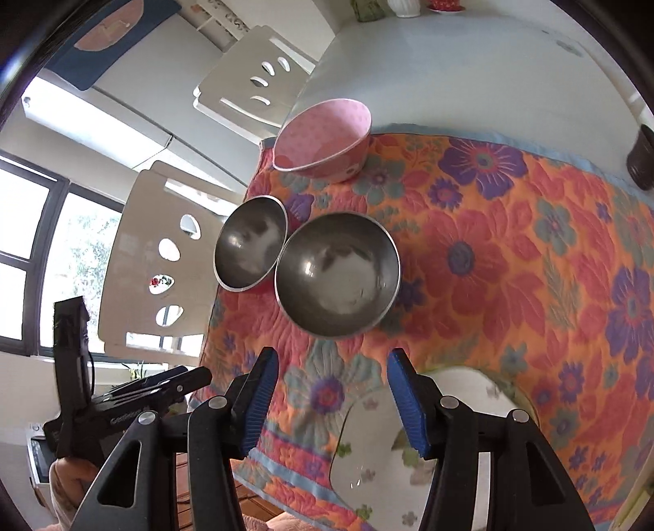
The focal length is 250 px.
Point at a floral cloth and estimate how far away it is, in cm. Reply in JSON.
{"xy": [527, 259], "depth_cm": 18.5}
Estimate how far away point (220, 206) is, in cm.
42.3
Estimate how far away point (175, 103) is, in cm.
54.2
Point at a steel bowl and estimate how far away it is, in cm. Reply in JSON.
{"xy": [337, 275], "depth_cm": 23.5}
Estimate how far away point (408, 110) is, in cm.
27.4
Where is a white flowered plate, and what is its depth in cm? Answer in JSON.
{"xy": [378, 474], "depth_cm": 18.7}
